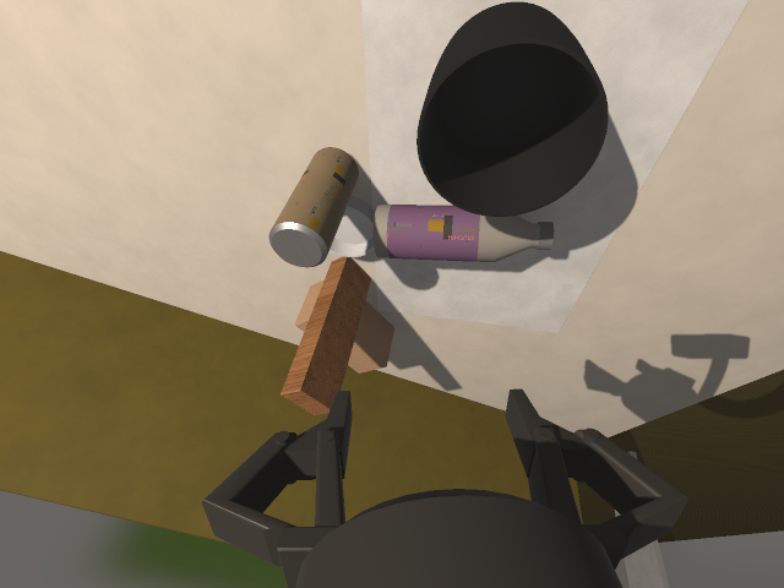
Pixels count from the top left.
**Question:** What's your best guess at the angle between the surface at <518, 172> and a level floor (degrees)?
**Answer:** 88

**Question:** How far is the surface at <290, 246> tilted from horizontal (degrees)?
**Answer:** 0

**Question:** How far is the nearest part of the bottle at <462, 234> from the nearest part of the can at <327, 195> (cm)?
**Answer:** 3.1

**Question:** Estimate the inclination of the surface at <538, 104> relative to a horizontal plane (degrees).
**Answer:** 0

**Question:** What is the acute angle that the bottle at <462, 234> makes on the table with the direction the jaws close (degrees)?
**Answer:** 5

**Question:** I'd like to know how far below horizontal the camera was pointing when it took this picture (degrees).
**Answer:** 40

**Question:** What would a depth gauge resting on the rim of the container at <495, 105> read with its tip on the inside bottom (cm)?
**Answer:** 9.6

